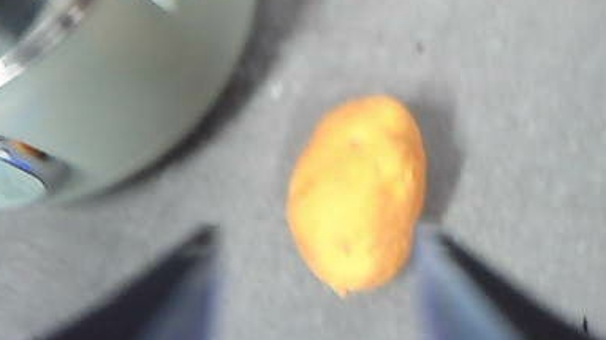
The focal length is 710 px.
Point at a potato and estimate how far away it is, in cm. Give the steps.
Position in the image: (356, 190)
Endpoints: (356, 98), (356, 291)
Size in the image = 291 - 98 = 193 px
True size ≈ 9.2 cm
Distance = focal length × true size / size in the image = 710 × 9.2 / 193 = 33.8 cm
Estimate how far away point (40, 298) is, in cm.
41.6
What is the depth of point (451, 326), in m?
0.112
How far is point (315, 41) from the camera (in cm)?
42.4
